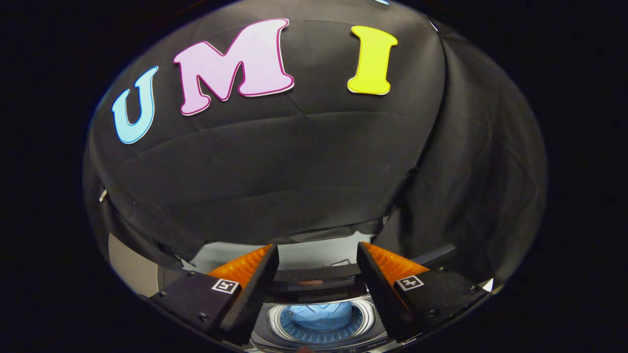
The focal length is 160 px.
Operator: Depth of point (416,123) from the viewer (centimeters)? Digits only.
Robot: 50.4
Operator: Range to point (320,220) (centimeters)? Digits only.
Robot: 84.8
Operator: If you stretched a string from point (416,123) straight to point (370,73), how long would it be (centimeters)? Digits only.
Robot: 29.7
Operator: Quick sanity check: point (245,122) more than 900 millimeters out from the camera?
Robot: no
